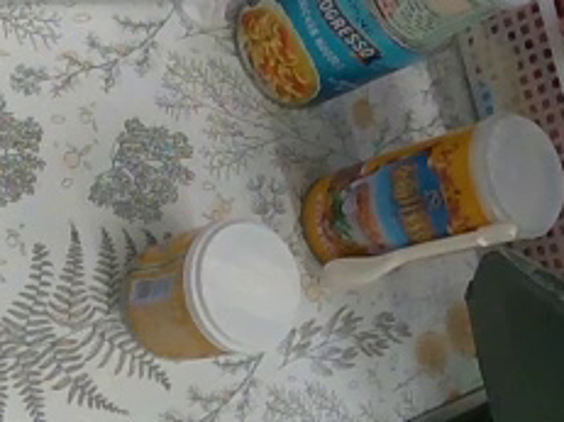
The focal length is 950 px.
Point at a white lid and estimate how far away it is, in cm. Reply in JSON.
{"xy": [245, 281], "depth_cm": 45.7}
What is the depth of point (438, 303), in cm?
63.6
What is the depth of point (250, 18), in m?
0.578
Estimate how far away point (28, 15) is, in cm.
51.5
